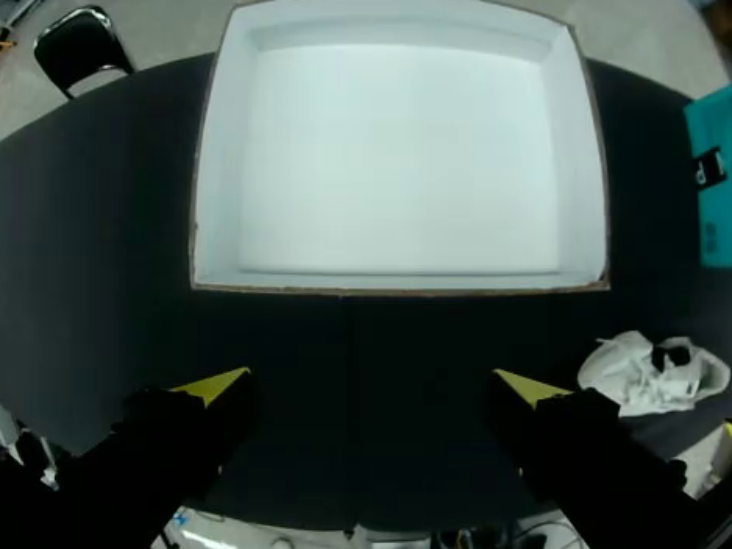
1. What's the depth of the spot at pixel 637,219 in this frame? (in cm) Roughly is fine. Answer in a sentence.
In this image, the depth of the spot at pixel 637,219 is roughly 34 centimetres.
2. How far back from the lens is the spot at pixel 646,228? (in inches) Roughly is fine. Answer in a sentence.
From where the picture was taken, the spot at pixel 646,228 is about 13 inches away.
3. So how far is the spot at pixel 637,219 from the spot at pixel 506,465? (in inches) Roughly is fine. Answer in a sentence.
The distance of the spot at pixel 637,219 from the spot at pixel 506,465 is about 15 inches.
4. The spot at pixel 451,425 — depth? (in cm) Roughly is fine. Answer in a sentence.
The spot at pixel 451,425 lies at roughly 36 centimetres from the camera.
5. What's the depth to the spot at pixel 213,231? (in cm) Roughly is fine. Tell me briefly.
The depth of the spot at pixel 213,231 is 28 centimetres.
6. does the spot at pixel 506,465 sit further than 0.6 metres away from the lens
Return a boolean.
false
